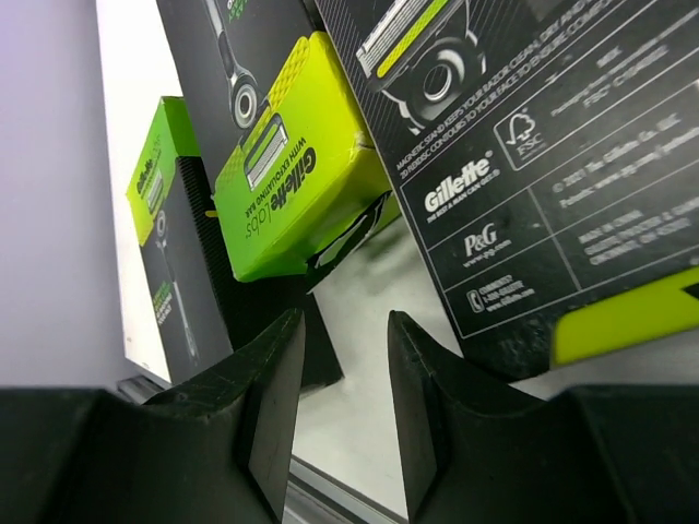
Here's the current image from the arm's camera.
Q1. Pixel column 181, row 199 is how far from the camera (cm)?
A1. The camera is 23.1 cm from pixel column 181, row 199.

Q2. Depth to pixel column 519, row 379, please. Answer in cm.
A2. Approximately 9.1 cm.

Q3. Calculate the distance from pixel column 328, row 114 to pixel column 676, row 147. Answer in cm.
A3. 9.2 cm or so.

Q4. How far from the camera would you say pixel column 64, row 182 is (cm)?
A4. Roughly 57.6 cm.

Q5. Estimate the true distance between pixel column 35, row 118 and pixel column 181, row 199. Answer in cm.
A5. It's about 48.0 cm.

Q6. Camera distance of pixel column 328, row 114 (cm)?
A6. That's 13.4 cm.

